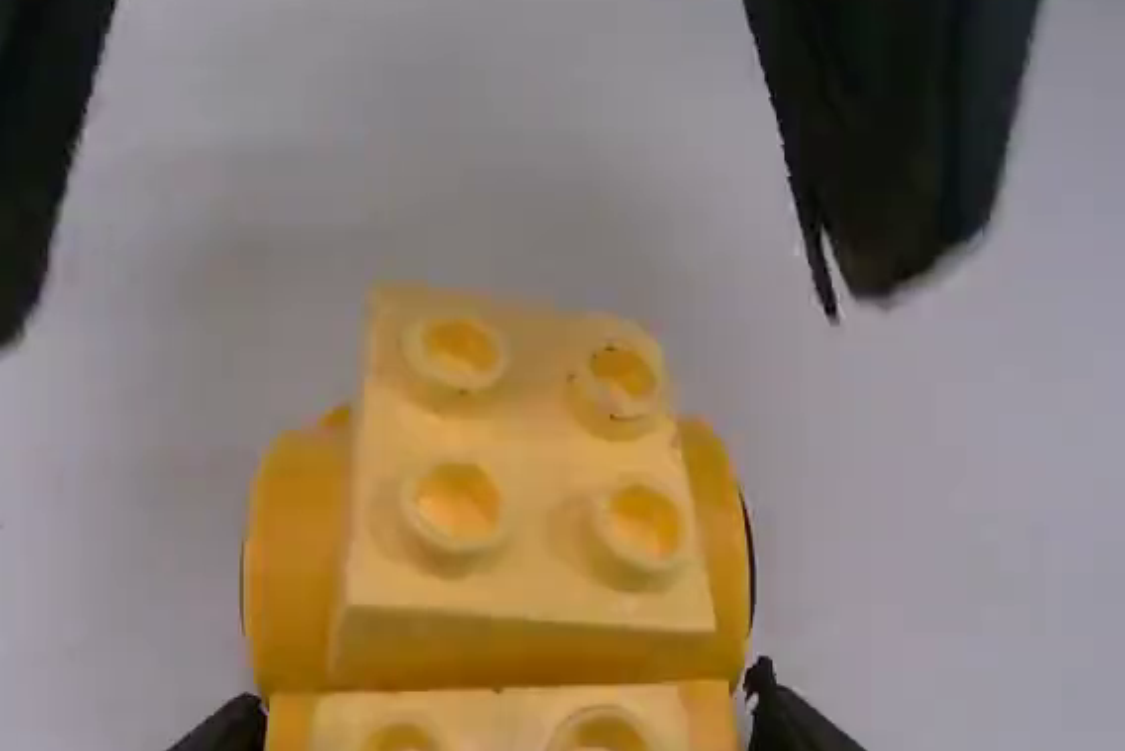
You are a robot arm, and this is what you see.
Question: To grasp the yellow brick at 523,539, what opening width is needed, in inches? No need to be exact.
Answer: 1 in

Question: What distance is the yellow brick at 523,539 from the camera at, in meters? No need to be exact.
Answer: 0.06 m

